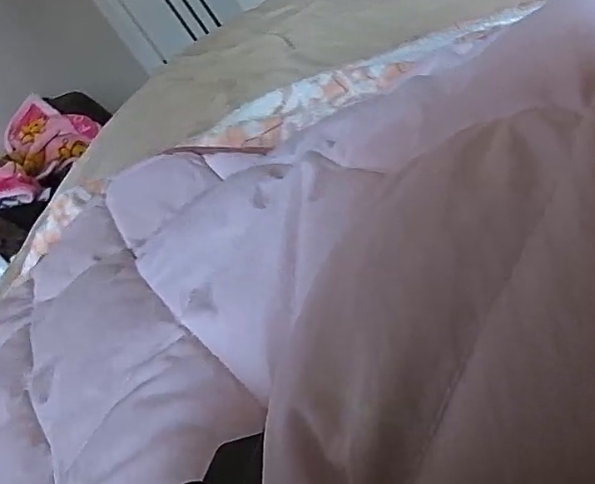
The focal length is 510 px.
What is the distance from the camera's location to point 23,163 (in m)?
1.94

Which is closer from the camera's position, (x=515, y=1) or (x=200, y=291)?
(x=200, y=291)

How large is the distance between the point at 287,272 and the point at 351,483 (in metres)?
0.09

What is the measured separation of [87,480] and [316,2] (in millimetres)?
1071

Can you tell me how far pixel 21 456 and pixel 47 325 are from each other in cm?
6.5

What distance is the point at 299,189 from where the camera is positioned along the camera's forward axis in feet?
0.58

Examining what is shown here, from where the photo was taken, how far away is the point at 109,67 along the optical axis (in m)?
2.95

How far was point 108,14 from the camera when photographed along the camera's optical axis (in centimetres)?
300.3

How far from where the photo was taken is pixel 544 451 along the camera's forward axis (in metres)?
0.06

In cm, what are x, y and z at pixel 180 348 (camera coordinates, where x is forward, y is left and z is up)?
(16.3, 3.9, -3.4)

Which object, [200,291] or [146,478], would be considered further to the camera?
[200,291]

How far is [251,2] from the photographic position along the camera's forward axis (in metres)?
2.37

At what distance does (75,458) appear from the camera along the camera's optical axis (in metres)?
0.15

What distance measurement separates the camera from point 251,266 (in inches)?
6.57

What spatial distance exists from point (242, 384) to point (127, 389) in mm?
45

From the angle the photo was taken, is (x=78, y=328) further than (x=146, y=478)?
Yes

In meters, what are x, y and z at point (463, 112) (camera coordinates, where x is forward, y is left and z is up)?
(0.157, -0.053, 0.043)

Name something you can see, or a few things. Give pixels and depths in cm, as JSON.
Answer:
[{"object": "bed", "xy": [379, 5], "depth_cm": 75.2}, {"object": "jacket", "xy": [86, 328], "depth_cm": 19.5}]
